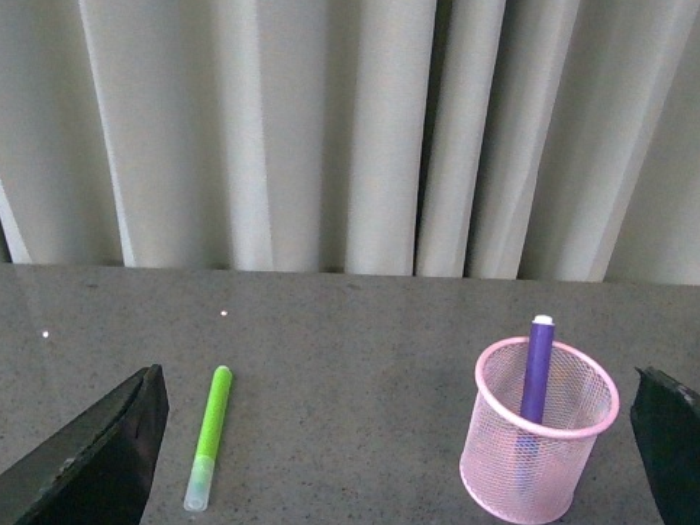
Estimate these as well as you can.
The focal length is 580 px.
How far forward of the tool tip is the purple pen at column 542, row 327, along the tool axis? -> About 24.7 cm.
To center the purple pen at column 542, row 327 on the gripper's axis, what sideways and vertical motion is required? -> 13.0 cm to the right and 16.4 cm down.
